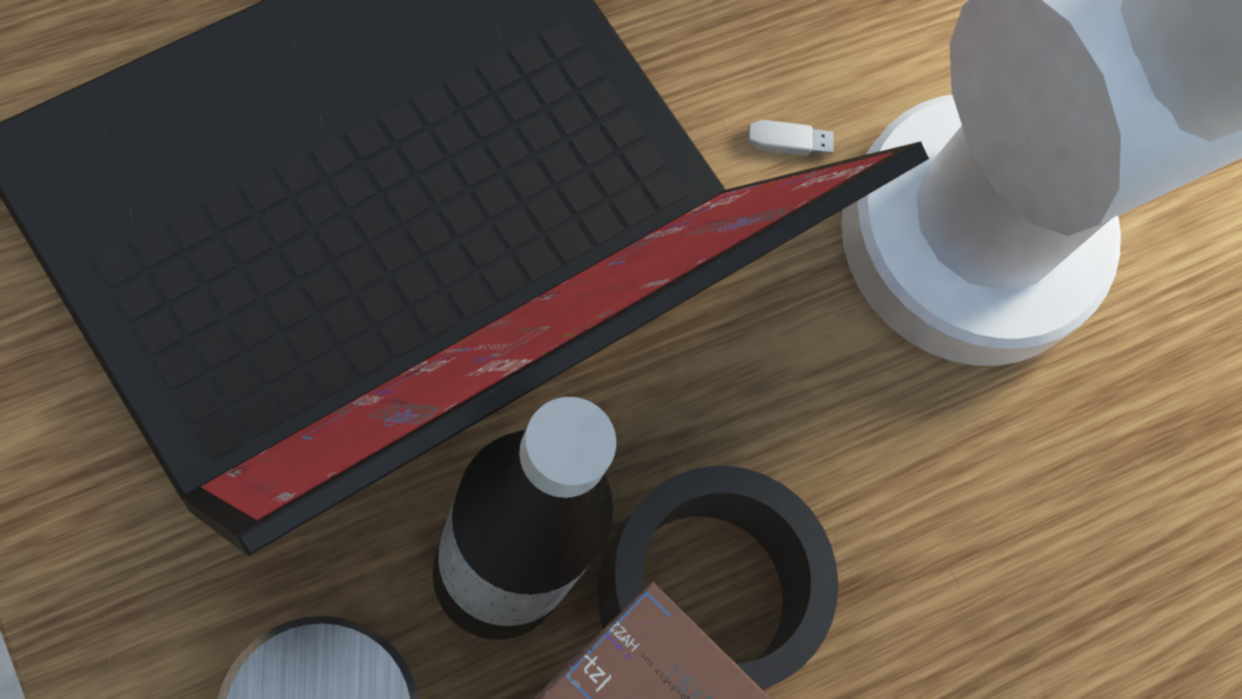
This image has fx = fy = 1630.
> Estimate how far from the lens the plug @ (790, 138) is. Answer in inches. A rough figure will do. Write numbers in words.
Thirty-three inches.
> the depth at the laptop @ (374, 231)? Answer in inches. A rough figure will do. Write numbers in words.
Thirty-one inches.
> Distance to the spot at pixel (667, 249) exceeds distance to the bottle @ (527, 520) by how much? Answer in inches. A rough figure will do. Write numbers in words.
Five inches.
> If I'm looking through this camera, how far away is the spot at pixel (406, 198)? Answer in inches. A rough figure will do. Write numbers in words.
Thirty-one inches.
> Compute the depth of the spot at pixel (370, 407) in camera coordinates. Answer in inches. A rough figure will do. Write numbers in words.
Twenty-seven inches.
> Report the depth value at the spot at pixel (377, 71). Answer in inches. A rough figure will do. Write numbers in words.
Thirty-two inches.
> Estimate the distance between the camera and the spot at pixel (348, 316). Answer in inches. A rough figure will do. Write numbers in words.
Thirty inches.
